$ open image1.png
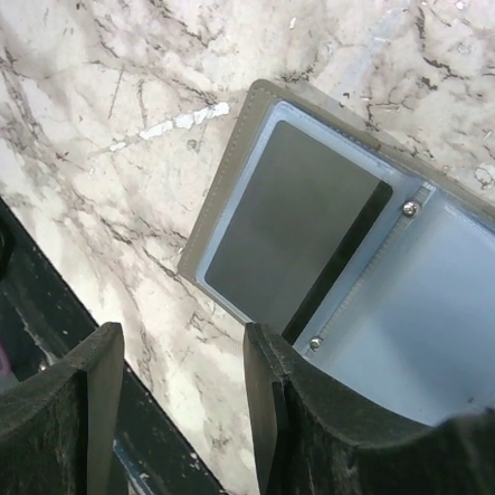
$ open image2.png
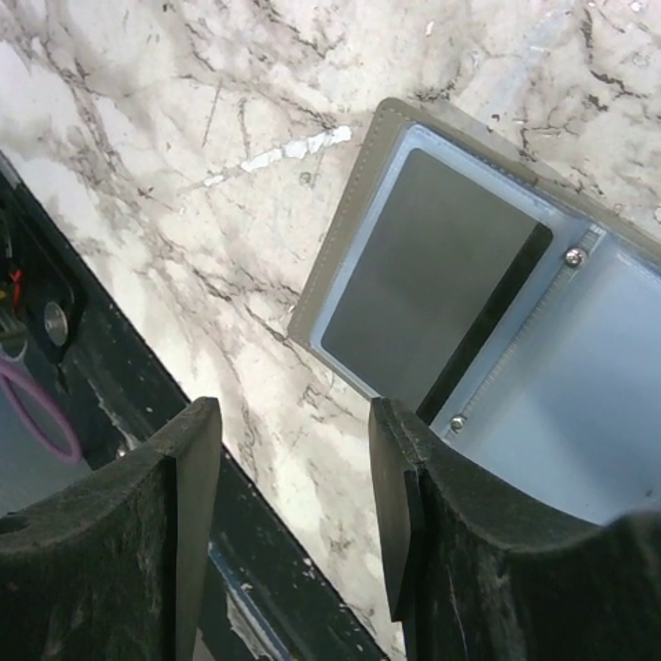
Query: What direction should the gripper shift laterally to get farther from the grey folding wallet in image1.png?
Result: left
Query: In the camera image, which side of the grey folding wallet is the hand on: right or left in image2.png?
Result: left
